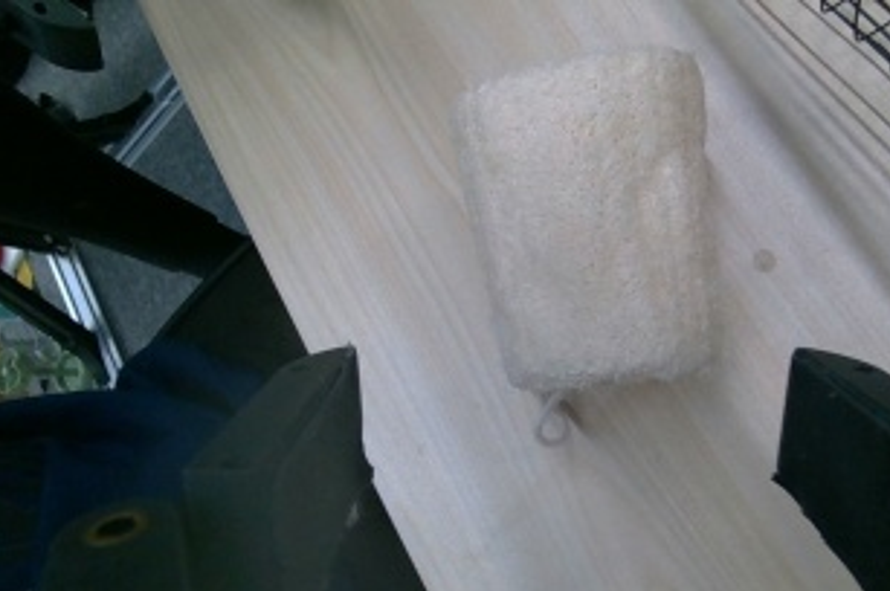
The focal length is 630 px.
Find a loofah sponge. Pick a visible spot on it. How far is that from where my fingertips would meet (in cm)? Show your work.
Where the fingertips would meet: at (564, 383), depth ≈ 11.2 cm
Loofah sponge: at (581, 128), depth ≈ 14.0 cm
Forward = object depth - fingertip depth = 14.0 - 11.2 = 2.8 cm
Right of the fingertips ≈ 0.6 cm
Down from the fingertips ≈ -5.5 cm
Distance = sqrt(forward^2 + right^2 + down^2) = sqrt(2.8^2 + 0.6^2 + (-5.5)^2) = 6.2 cm
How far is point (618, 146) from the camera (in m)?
0.140
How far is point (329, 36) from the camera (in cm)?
25.0
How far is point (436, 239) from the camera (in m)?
0.225
